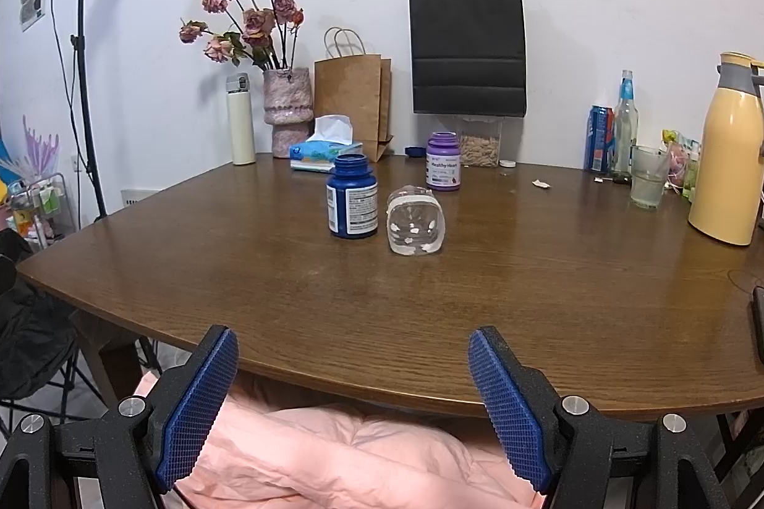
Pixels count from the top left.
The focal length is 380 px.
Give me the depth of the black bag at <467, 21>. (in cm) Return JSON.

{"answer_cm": 70.6}

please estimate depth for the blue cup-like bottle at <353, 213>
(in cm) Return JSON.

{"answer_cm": 46.5}

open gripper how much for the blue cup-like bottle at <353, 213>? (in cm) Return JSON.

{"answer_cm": 6.1}

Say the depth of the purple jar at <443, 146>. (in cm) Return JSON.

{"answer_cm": 64.0}

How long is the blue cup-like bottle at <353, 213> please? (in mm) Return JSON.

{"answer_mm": 105}

